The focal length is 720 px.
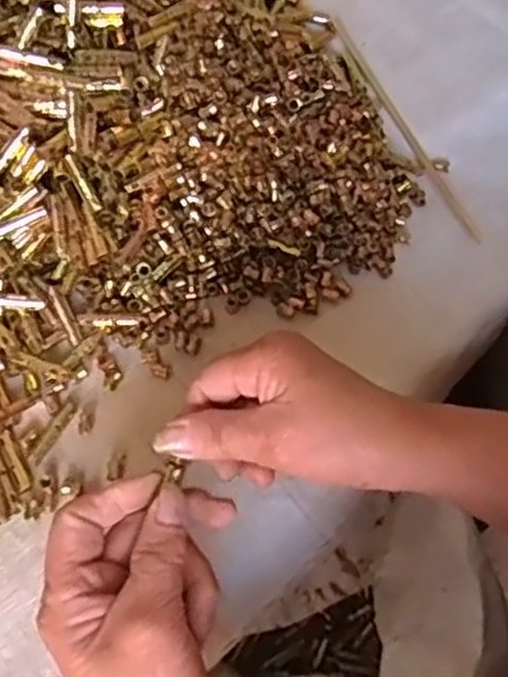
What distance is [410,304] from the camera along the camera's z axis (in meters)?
0.487

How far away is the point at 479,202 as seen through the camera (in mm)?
505

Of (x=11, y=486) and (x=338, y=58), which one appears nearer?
(x=11, y=486)

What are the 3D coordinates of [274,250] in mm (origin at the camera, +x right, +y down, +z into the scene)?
(14, -61, 491)

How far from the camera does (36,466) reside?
45.2 cm

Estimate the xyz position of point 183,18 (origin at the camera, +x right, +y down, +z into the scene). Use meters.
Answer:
(-0.050, -0.225, 0.488)

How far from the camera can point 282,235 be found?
0.482 metres

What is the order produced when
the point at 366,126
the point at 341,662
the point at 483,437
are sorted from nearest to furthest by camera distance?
the point at 483,437
the point at 366,126
the point at 341,662

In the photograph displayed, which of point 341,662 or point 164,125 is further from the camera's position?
point 341,662

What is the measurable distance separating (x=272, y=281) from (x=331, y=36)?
221 mm

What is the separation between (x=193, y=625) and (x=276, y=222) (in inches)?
9.60

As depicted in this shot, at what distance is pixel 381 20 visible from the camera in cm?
56.3

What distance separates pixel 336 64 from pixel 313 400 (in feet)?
0.984

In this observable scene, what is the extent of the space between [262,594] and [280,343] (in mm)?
180

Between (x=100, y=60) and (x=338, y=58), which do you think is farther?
(x=338, y=58)

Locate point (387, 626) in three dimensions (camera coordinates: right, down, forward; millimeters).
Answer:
(88, 184, 499)

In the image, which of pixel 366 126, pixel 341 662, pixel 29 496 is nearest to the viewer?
pixel 29 496

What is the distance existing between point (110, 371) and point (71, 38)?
212 millimetres

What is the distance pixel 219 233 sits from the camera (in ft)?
1.574

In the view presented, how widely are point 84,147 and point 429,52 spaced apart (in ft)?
0.950

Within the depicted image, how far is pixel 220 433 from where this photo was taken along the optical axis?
0.361 meters

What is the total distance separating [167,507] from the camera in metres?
0.362

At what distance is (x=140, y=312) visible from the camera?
1.572ft
